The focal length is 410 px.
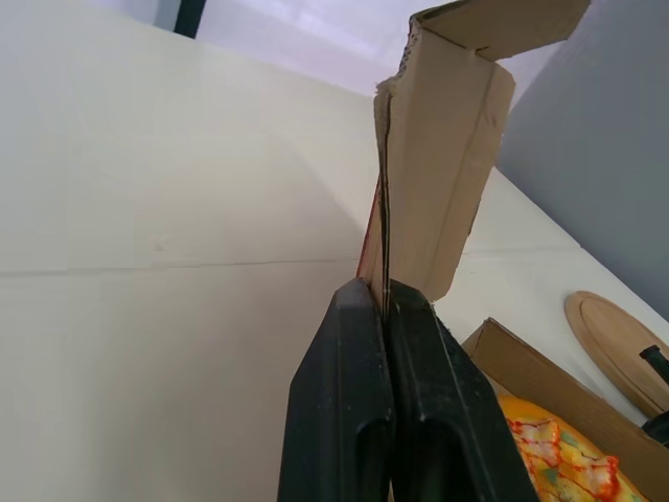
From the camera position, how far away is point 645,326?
538mm

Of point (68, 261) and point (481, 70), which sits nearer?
point (481, 70)

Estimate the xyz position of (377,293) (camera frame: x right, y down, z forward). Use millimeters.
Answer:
(9, 8, 80)

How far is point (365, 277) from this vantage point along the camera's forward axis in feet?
0.29

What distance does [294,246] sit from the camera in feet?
1.02

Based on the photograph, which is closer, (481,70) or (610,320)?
(481,70)

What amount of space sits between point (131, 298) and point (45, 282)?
3.8 cm

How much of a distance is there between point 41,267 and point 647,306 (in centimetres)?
78.4

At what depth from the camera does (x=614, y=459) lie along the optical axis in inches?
9.17

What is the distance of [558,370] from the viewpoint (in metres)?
0.28

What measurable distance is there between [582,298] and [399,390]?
0.55 metres

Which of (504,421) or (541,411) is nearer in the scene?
(504,421)

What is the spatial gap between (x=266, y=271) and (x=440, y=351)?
0.714 ft

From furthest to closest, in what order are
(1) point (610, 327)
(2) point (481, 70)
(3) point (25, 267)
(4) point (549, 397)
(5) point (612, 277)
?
(5) point (612, 277) → (1) point (610, 327) → (4) point (549, 397) → (3) point (25, 267) → (2) point (481, 70)

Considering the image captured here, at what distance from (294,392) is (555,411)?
0.28 metres

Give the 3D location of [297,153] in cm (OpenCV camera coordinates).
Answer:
(-3.6, -10.1, 42.9)

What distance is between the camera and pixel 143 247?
0.24 m

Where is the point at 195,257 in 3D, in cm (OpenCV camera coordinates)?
(-8.4, 0.5, 25.5)

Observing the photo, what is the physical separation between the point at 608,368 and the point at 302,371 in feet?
1.49

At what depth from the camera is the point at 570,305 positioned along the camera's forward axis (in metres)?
0.48

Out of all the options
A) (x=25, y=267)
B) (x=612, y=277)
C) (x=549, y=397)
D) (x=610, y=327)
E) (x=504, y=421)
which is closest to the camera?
(x=504, y=421)

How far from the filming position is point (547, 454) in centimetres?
23.4

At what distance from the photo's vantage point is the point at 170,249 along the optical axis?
250mm
